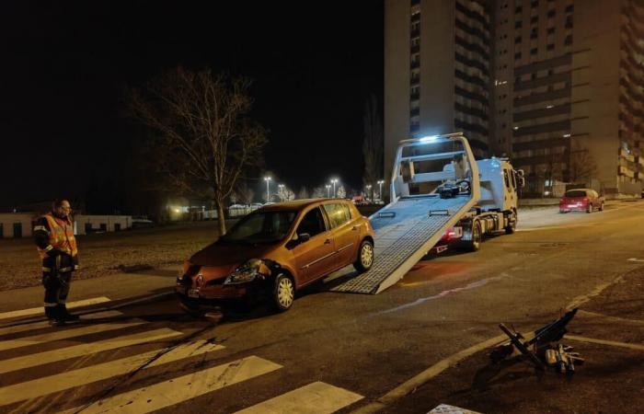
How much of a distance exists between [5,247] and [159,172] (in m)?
17.3

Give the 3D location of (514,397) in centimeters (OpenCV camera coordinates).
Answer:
(164, 163, 369)

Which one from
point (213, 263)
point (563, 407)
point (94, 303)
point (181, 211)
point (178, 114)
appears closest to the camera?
point (563, 407)

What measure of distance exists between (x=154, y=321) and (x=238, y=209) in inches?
2151

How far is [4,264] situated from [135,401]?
14838mm

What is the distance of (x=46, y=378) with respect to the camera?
15.1 ft

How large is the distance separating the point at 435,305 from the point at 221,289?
334 centimetres

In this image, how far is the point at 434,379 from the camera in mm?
4137

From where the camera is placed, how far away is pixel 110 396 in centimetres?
409

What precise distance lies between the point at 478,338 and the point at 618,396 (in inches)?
68.8

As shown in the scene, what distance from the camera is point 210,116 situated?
13.8 meters

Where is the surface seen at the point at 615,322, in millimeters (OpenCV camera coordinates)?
(3762, 1482, 5559)

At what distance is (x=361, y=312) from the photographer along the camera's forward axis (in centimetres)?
666

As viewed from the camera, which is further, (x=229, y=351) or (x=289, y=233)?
(x=289, y=233)

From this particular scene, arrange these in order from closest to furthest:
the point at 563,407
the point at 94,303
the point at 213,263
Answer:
1. the point at 563,407
2. the point at 213,263
3. the point at 94,303

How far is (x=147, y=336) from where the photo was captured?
19.7 feet

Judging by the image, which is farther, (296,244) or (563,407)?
(296,244)

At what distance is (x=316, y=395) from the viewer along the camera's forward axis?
13.0 feet

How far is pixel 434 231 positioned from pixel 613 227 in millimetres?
11368

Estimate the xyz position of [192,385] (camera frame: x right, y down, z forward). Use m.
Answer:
(-1.27, 1.76, 4.25)

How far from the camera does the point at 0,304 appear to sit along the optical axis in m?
8.50

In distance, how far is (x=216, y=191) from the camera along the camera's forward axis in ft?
45.6
